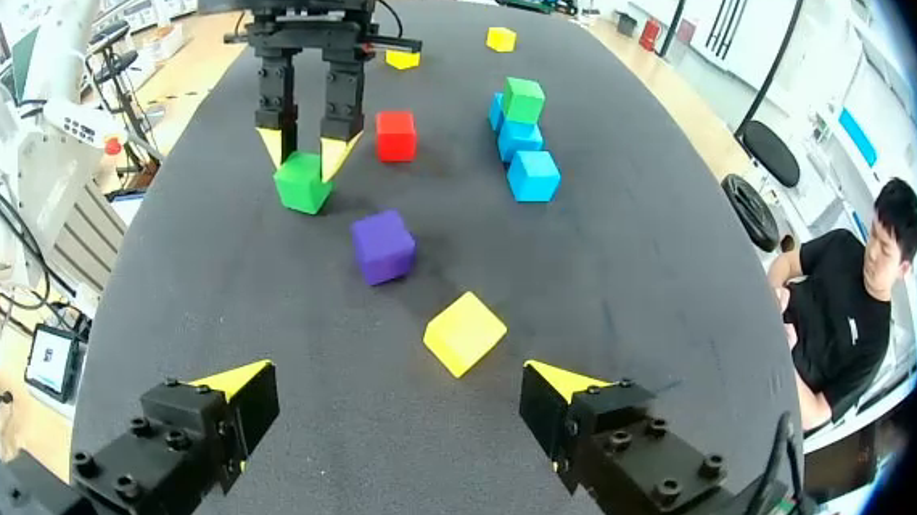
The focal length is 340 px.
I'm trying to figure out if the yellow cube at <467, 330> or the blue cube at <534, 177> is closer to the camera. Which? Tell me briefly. Should be the yellow cube.
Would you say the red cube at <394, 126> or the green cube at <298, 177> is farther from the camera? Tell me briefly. It would be the red cube.
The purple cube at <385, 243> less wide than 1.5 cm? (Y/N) N
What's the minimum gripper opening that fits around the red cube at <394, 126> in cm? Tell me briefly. About 3.1 cm.
